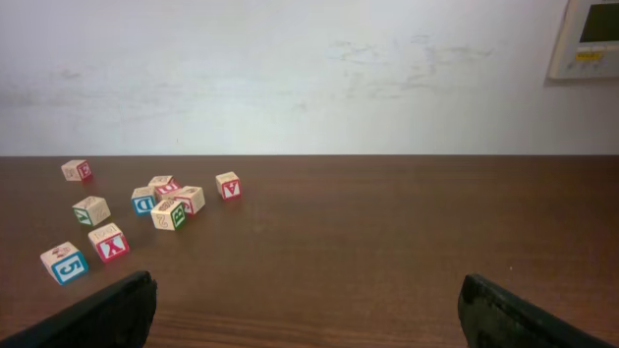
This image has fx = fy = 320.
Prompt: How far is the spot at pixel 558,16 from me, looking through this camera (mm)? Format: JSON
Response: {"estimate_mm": 496}

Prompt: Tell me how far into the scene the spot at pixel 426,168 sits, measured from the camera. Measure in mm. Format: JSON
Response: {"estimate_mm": 568}

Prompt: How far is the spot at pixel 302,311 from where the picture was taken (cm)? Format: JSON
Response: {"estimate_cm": 30.8}

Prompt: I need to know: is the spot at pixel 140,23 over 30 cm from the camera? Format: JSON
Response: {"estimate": true}

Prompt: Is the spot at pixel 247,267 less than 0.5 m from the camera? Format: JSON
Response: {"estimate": true}

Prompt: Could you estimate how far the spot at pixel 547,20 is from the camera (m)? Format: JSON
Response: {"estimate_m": 0.500}

